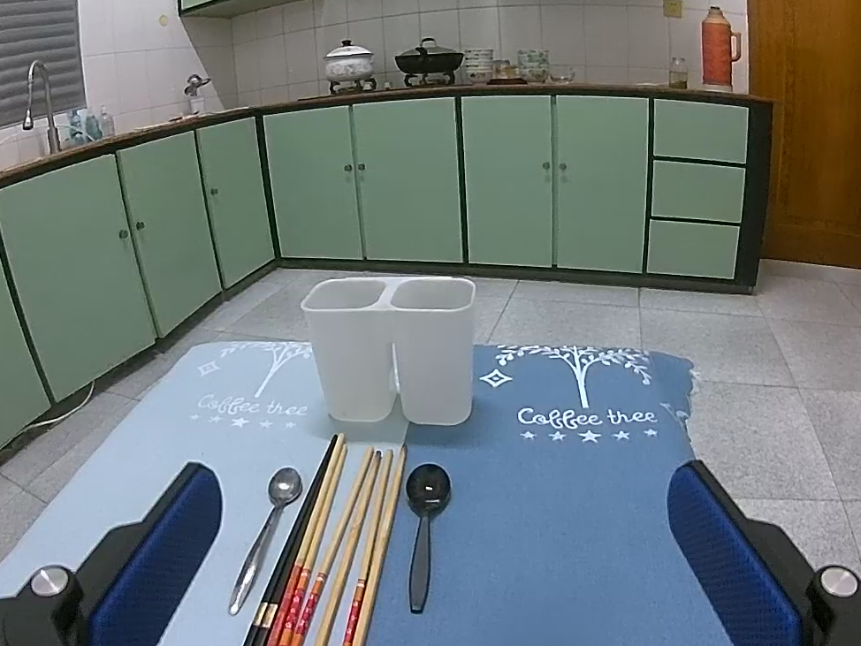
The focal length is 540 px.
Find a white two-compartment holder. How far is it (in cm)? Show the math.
Location: (372, 328)
Edges: (313, 350), (471, 350)
Apparent span = 471 - 313 = 158 px
Real span: about 14.3 cm
Depth = focal length * real span / apparent span = 540 * 14.3 / 158 = 48.9 cm
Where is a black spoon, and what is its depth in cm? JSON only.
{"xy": [426, 488], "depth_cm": 41.0}
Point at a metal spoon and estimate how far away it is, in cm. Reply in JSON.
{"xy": [284, 488], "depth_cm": 42.3}
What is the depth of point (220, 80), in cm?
263.4
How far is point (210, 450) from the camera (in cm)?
47.6
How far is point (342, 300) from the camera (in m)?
0.512
